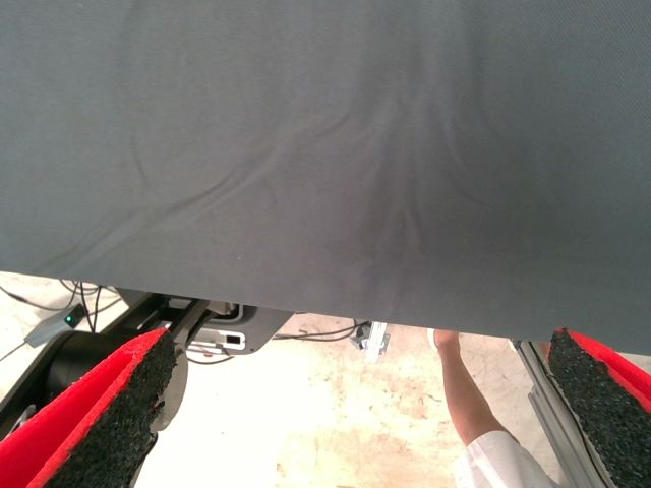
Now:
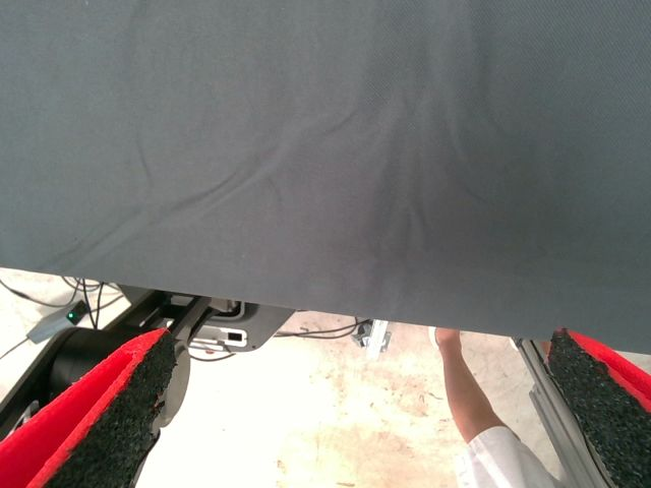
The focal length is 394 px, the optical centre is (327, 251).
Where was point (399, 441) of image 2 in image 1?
[398, 444]
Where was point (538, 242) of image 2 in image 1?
[534, 243]
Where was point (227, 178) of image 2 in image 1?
[222, 180]
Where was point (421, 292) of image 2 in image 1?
[417, 293]
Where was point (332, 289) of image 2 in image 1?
[328, 291]
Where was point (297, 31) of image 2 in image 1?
[291, 33]
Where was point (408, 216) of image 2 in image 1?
[403, 217]
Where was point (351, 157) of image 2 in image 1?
[346, 158]
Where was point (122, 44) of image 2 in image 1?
[116, 46]
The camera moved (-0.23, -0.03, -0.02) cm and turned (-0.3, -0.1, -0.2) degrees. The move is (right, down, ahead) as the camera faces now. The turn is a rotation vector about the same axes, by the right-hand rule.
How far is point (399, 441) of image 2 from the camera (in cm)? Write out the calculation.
Same point in image 1: (398, 444)
Lens distortion: small
Corrected for the turn = (398, 444) rotated by (0.3, 0.1, 0.2) degrees = (398, 442)
Parallax in x = 398 - 399 = -1 px, too small to triangulate
Depth ~ 144.8 cm
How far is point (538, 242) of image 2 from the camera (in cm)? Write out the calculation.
Same point in image 1: (534, 243)
Lens distortion: small
Corrected for the turn = (534, 243) rotated by (0.3, 0.1, 0.2) degrees = (535, 242)
Parallax in x = 535 - 538 = -3 px, too small to triangulate
Depth ~ 24.1 cm
